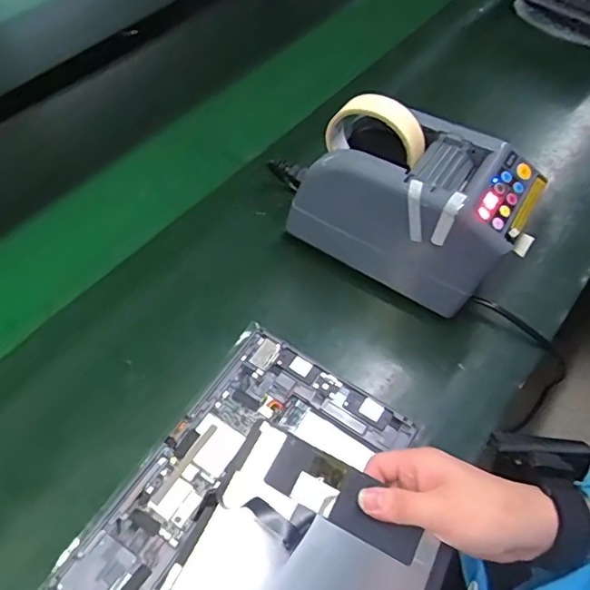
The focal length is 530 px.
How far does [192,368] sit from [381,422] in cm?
17.9

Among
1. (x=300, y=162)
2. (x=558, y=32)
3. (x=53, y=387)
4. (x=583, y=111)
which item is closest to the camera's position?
(x=53, y=387)

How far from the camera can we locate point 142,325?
0.523m

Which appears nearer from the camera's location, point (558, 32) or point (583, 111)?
point (583, 111)

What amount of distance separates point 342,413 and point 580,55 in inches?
27.89

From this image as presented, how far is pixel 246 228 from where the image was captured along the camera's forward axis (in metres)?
0.598

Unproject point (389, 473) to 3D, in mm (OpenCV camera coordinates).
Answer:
(69, 130, 391)

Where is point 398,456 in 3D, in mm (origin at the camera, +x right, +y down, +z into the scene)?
(76, 118, 391)

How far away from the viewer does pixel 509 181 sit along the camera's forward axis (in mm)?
464

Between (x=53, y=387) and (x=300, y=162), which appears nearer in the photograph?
(x=53, y=387)

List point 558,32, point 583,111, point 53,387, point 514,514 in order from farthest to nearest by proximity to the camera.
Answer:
point 558,32
point 583,111
point 53,387
point 514,514

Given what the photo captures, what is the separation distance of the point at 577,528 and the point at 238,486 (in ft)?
0.761

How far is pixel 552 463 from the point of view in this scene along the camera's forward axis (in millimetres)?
392

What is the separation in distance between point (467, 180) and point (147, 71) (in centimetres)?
98.1

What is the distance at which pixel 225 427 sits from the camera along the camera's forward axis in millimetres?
443

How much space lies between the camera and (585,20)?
796 mm

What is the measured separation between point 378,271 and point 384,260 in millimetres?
19

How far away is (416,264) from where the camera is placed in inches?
19.59

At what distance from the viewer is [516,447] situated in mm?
411

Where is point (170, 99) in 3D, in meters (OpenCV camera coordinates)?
(-0.307, -0.481, 1.316)

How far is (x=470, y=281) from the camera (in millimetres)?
477

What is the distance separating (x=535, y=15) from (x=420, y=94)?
205 mm
